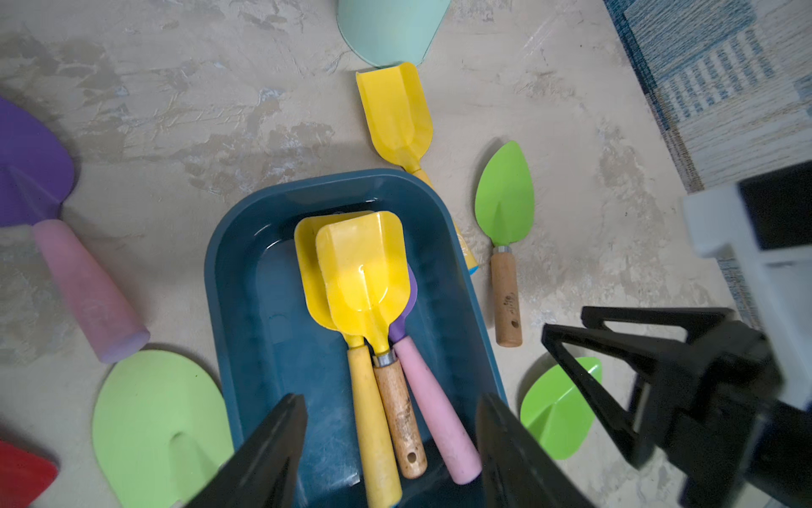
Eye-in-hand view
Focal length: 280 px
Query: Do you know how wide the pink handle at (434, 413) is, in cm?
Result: 2.3 cm
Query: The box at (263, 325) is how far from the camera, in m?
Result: 0.215 m
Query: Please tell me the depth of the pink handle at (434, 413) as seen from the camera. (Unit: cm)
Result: 21.1 cm
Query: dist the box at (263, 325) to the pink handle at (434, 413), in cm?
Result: 14.3 cm
